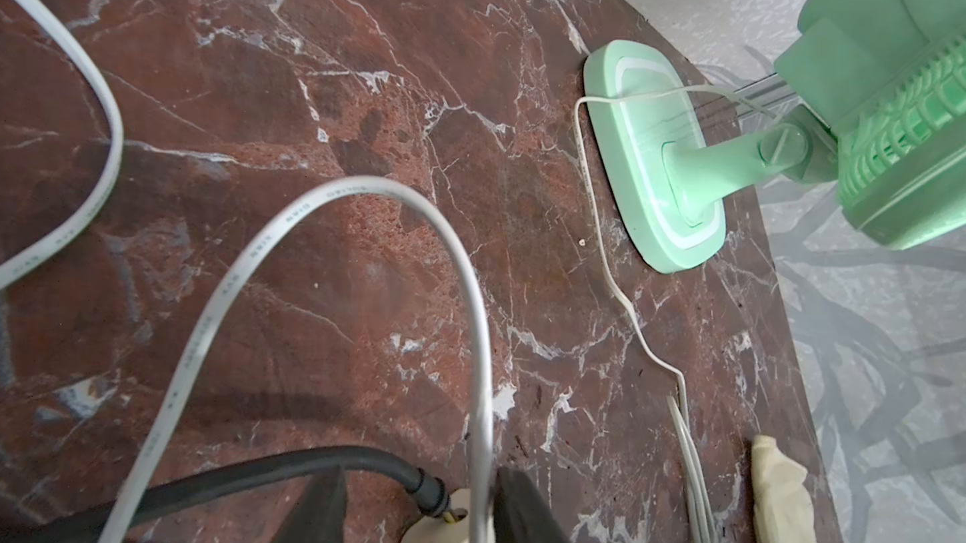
- Which way and how far, horizontally and vertically, to line the fingers up with the green fan at (922, 66)? Answer in a sentence.
- The end effector points straight at the green fan at (922, 66) after shifting 28.8 cm to the right and 5.6 cm up.
- Is the gripper going to be short of the green fan at (922, 66) even after moving 10 cm in the direction it points? True or false?
- true
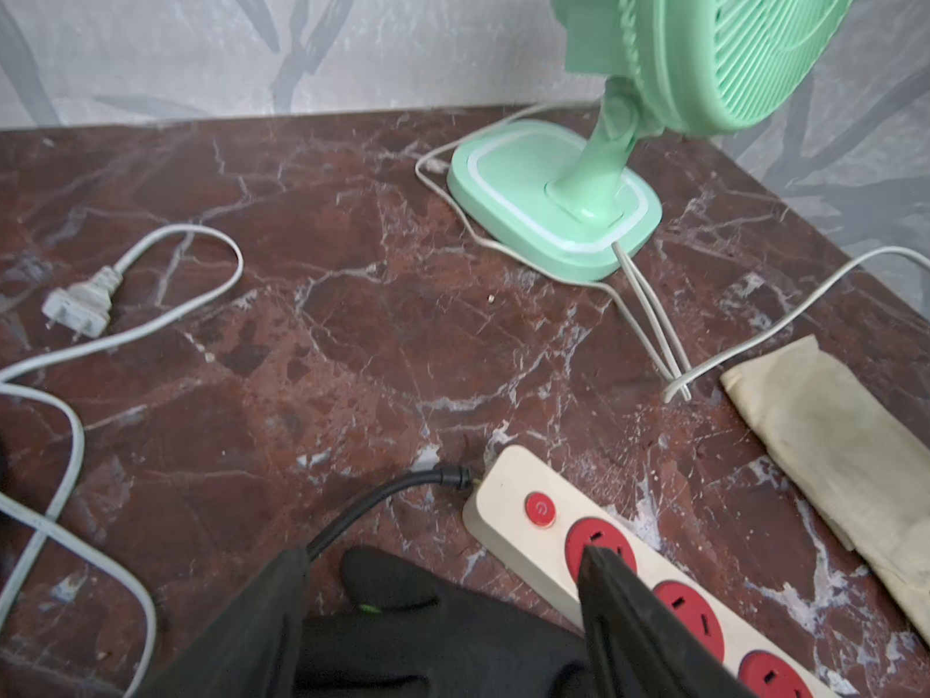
- Which way and how far, horizontally and vertically, to line the fingers up with the white plug at (74, 306)? Answer in a sentence.
- The end effector points straight at the white plug at (74, 306) after shifting 21.2 cm to the left and 0.6 cm up.
- Is the gripper going to be short of the green fan at (706, 64) even after moving 35 cm in the direction it points? True or false?
- false
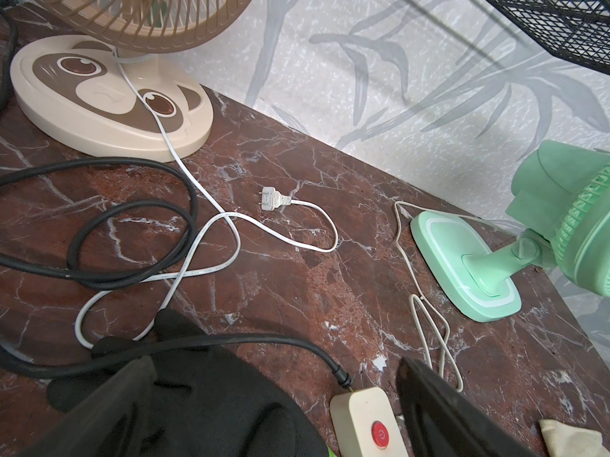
- Which way and how far, horizontally and vertically, to line the fingers up with the tan fan at (76, 96)? Answer in a sentence.
- The end effector points straight at the tan fan at (76, 96) after shifting 21.2 cm to the left and 8.1 cm up.
- Is the gripper going to be short of the black glove at (221, 411) even after moving 3 cm in the direction it points? True or false?
- true
